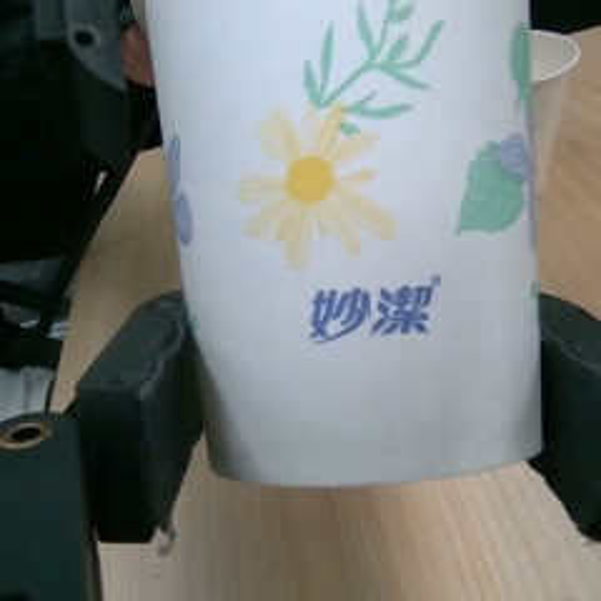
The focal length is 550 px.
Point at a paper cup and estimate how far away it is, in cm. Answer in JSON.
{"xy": [344, 106], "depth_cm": 6.8}
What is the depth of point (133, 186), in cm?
43.9
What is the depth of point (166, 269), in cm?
35.3
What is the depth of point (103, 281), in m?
0.356
